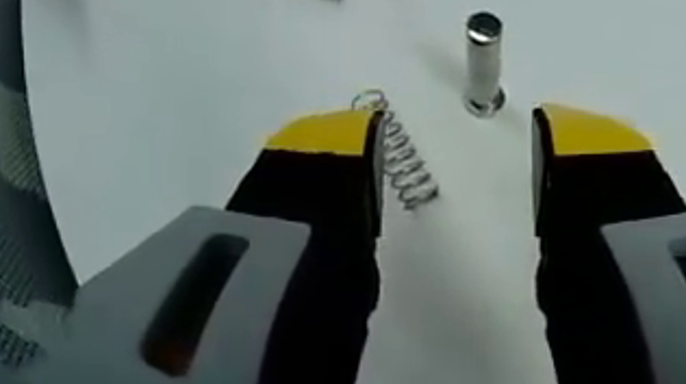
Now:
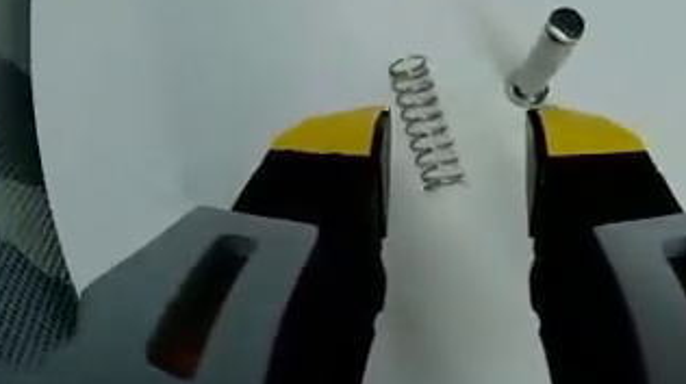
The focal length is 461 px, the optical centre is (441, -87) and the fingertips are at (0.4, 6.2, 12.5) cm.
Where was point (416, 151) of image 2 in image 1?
[390, 175]
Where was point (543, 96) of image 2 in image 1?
[501, 102]
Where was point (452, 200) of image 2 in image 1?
[432, 215]
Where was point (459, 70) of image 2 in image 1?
[421, 100]
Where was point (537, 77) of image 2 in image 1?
[486, 87]
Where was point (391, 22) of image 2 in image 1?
[347, 69]
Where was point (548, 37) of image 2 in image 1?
[471, 43]
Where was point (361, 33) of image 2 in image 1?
[322, 84]
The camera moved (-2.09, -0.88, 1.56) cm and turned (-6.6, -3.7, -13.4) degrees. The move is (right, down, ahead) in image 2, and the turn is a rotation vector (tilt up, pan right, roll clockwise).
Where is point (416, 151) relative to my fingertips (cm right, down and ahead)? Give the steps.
Match in image 1: (390, 175)
Lens distortion: too large to triangulate
Estimated depth ≈ 15.3 cm
Right of the camera ≈ -0.9 cm
Down from the camera ≈ 8.7 cm
From the fingertips = (right, down, depth) - fingertips = (-0.9, 8.7, 15.3) - (0.4, 6.2, 12.5) = (-1.3, 2.5, 2.8) cm
Between the fingers? no
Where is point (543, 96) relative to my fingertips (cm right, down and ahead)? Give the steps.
Match in image 1: (501, 102)
Lens distortion: too large to triangulate
Estimated depth ≈ 17.0 cm
Right of the camera ≈ 4.1 cm
Down from the camera ≈ 7.3 cm
From the fingertips = (right, down, depth) - fingertips = (4.1, 7.3, 17.0) - (0.4, 6.2, 12.5) = (3.7, 1.1, 4.5) cm
Between the fingers? no
